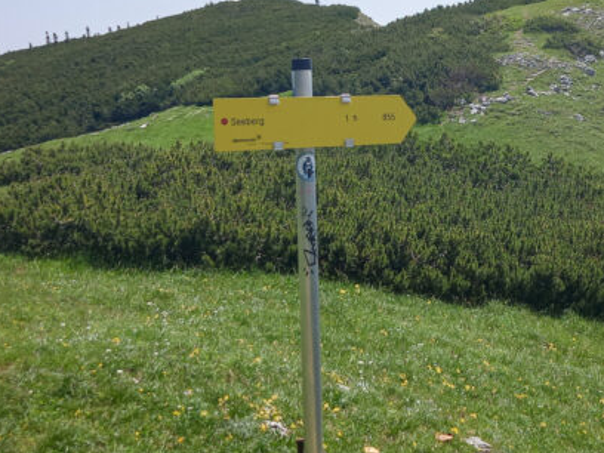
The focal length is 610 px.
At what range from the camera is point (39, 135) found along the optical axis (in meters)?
46.1

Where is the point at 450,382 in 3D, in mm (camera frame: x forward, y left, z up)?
(12603, -3222, -3344)

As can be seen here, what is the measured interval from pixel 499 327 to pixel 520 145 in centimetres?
1893

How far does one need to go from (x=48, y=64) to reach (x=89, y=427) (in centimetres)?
6183

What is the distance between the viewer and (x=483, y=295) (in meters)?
18.9

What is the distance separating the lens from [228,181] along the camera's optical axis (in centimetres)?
2407

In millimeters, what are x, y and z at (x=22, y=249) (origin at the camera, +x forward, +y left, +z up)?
(19774, 7890, -665)

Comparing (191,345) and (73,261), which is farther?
(73,261)

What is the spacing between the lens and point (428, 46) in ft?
146

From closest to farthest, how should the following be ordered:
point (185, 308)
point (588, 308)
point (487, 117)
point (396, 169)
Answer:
1. point (185, 308)
2. point (588, 308)
3. point (396, 169)
4. point (487, 117)

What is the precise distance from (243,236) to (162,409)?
9.70 meters

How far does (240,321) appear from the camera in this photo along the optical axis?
14.5m

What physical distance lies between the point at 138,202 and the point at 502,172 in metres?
16.4

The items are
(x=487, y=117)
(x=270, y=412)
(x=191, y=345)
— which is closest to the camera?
(x=270, y=412)

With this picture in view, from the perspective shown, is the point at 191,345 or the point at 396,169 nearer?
the point at 191,345

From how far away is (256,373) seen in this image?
11379mm

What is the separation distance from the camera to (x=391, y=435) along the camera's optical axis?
10106 millimetres

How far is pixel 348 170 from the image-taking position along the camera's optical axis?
87.0 ft

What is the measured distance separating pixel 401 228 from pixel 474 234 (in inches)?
105

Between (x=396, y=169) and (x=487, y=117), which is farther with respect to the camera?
(x=487, y=117)

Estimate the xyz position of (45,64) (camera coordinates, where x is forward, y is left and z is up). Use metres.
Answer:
(64.86, 23.95, 15.74)

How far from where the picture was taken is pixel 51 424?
30.6ft

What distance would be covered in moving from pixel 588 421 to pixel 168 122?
33.4 metres
